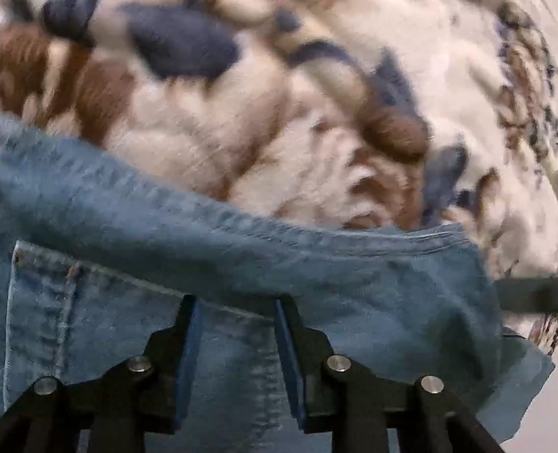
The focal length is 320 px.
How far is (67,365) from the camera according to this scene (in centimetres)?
12.0

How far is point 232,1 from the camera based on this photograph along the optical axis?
117 mm

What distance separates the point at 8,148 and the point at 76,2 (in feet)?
0.247

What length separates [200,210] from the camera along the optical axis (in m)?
0.129

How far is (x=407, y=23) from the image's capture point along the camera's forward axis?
162mm

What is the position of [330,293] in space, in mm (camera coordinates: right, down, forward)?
(28, 34, 161)

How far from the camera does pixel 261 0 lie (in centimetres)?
12.3

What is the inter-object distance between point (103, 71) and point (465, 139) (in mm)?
225

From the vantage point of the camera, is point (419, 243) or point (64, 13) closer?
point (64, 13)

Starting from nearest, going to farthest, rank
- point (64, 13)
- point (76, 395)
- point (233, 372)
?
point (76, 395) → point (64, 13) → point (233, 372)

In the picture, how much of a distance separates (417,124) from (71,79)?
18.6cm

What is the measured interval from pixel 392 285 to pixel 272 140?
10.5 centimetres

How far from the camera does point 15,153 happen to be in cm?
10.2

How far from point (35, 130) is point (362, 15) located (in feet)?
0.596

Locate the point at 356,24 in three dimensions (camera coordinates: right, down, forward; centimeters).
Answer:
(4.8, -11.3, 14.8)

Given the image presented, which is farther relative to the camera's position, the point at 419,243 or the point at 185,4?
the point at 419,243

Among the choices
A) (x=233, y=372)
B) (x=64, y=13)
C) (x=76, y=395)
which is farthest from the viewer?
(x=233, y=372)

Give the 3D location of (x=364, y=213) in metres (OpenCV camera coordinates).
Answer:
(0.046, -0.007, 0.167)

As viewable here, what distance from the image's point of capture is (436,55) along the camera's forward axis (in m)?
0.176

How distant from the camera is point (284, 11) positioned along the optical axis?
5.02 inches

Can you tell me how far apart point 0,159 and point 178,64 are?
95mm

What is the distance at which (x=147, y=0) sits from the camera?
106 millimetres

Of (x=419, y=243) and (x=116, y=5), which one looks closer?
(x=116, y=5)
